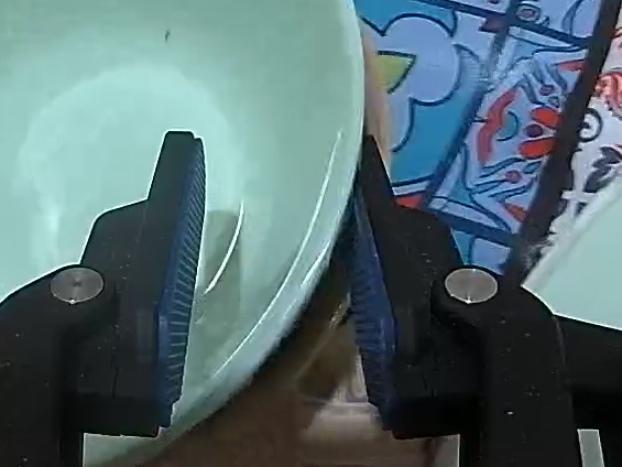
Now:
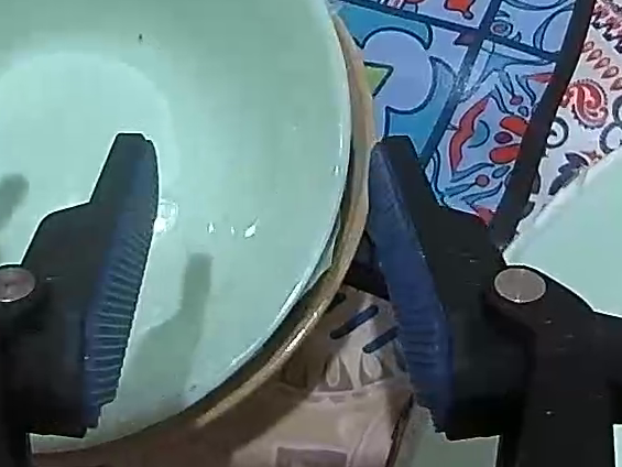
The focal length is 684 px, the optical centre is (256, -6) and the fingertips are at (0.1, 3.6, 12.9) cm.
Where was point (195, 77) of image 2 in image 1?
[209, 73]
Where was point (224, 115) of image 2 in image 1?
[240, 113]
